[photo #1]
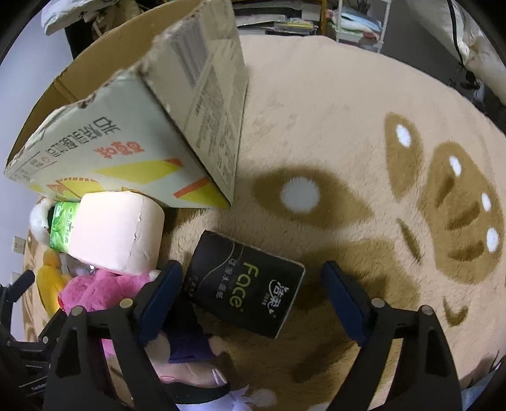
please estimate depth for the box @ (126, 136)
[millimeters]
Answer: 54
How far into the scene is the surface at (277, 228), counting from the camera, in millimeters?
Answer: 130
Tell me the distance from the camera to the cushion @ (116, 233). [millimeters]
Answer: 97
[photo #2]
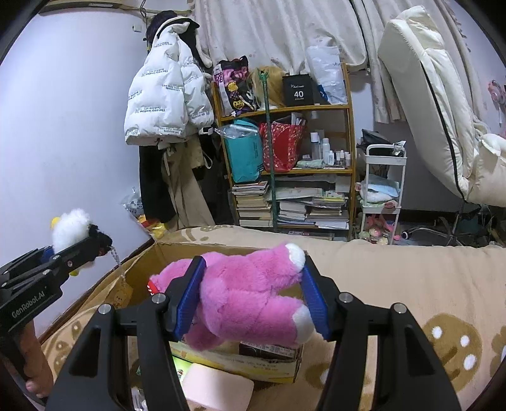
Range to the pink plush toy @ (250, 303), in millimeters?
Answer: 87
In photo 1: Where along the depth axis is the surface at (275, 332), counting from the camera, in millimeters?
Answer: 93
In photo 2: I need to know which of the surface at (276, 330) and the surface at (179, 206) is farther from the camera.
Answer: surface at (179, 206)
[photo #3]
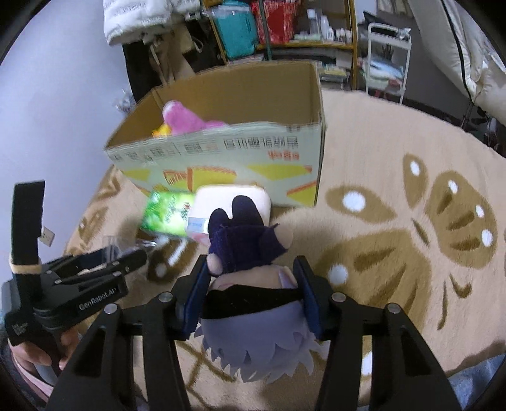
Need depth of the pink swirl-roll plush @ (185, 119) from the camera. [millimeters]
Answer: 193
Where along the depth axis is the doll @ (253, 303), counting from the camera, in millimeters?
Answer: 85
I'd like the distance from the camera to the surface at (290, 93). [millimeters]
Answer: 227
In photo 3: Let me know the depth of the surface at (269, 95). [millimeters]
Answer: 236
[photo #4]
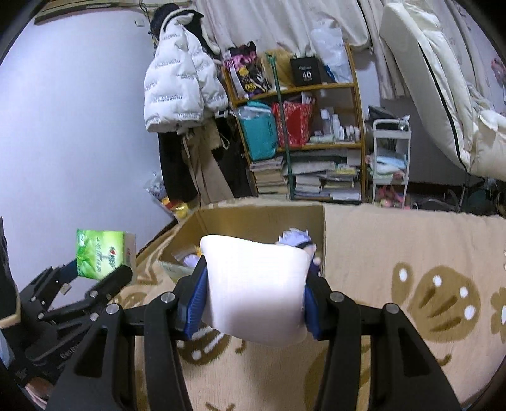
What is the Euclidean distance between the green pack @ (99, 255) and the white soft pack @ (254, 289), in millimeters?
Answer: 161
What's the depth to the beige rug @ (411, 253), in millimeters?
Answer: 285
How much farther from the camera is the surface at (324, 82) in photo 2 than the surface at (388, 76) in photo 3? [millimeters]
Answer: 221
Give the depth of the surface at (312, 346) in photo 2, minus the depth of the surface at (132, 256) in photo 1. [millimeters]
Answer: 118
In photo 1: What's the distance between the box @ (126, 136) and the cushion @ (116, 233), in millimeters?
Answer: 69
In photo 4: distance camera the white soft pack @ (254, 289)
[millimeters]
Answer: 91
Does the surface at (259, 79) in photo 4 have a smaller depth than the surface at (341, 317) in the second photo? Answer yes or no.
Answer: No
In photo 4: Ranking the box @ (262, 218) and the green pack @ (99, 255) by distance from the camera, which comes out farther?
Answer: box
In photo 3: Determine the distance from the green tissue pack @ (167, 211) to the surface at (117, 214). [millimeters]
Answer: 153
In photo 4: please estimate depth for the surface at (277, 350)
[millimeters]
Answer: 225
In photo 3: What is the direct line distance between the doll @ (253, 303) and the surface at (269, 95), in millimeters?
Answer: 254
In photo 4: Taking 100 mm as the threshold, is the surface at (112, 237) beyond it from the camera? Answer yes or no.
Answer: Yes
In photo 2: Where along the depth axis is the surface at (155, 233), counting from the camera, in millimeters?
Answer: 1117
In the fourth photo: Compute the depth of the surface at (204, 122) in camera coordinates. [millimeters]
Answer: 1071
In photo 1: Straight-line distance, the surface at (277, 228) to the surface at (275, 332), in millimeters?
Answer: 67
